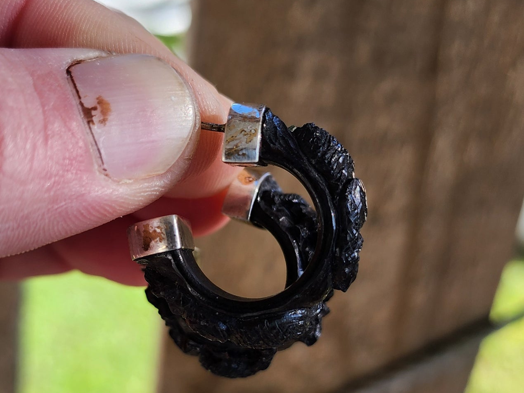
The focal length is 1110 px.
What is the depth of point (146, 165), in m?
0.130
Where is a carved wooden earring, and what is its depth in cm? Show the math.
Pixel: (281, 216)
Endpoints: (200, 359), (325, 132)
Size in pixels = √((325 − 200)² + (359 − 132)²) = 259 px
Real size ≈ 2.9 cm
Distance = focal length × real size / size in pixels = 1110 × 2.9 / 259 = 12.4 cm
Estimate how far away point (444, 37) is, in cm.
16.1
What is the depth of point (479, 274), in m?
0.188
